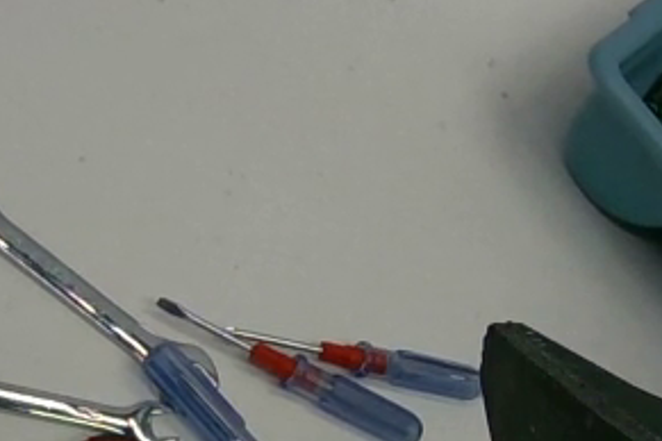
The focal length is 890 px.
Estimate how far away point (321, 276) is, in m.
0.51
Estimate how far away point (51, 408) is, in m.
0.41
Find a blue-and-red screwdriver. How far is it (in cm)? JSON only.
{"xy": [324, 389], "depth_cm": 46.5}
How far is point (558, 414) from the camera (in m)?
0.11
